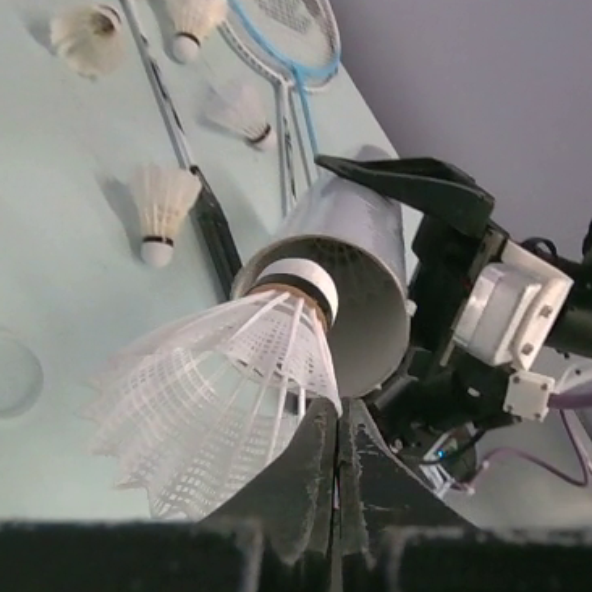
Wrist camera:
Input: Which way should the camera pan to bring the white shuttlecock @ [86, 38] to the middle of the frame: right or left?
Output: left
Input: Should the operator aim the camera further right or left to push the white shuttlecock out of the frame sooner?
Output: right
